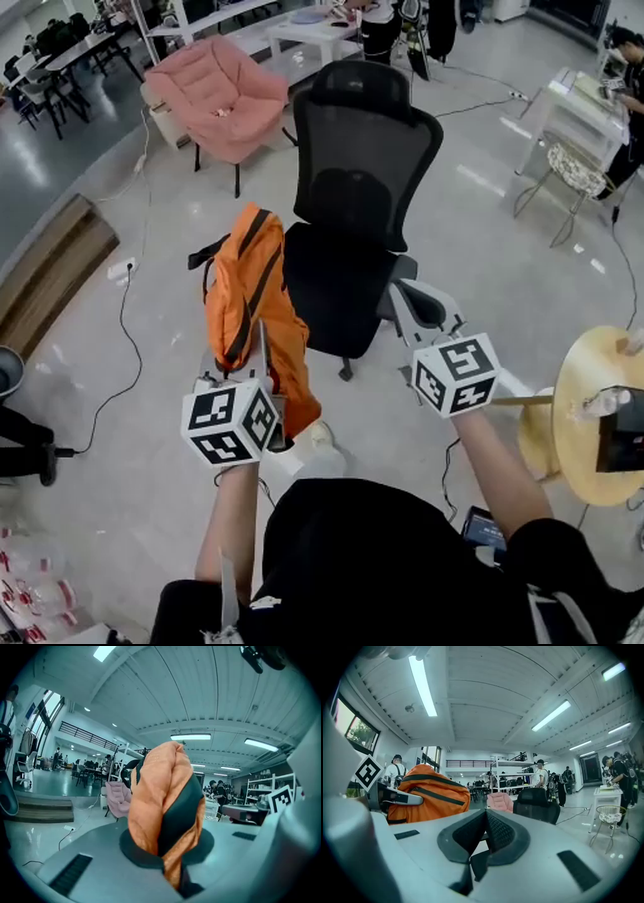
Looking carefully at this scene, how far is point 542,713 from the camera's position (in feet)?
4.730

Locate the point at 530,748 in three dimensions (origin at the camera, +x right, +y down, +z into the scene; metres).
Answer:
(2.260, -1.153, 3.402)

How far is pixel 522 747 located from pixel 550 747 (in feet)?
6.097

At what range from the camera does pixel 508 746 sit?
3.150m

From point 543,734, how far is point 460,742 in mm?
3296

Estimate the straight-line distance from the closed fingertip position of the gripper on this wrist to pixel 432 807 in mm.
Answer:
173

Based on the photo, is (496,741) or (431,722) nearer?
(431,722)

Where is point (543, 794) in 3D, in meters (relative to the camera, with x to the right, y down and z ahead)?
(0.520, 0.212, 0.572)

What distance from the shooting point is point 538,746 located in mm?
3377

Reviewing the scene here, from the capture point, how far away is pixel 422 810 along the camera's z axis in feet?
0.531

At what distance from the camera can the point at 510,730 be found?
237.4 cm

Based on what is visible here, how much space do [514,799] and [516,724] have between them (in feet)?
7.837

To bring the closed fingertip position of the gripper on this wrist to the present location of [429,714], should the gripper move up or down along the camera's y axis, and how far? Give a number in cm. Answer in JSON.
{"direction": "up", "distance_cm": 120.5}

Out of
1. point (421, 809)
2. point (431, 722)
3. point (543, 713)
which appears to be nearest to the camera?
point (421, 809)

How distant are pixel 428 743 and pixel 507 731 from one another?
2955 mm

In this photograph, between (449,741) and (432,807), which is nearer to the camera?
(432,807)

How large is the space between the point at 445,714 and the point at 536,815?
2.344 metres

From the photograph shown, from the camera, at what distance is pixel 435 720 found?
1691 millimetres

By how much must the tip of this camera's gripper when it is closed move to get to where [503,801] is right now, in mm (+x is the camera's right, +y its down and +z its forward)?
(514, 784, 1936)

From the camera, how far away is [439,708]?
133.5 cm

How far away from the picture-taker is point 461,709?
148.9 cm

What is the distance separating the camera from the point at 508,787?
227.8cm

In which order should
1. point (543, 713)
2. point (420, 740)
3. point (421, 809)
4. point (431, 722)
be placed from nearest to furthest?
point (421, 809) < point (543, 713) < point (431, 722) < point (420, 740)

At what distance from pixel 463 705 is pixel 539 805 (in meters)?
2.247

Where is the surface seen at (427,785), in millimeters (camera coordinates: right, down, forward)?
(-174, 43, 192)

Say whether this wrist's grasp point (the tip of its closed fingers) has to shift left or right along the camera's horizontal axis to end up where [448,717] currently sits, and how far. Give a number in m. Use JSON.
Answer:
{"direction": "left", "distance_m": 0.864}

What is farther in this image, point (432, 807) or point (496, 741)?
point (496, 741)
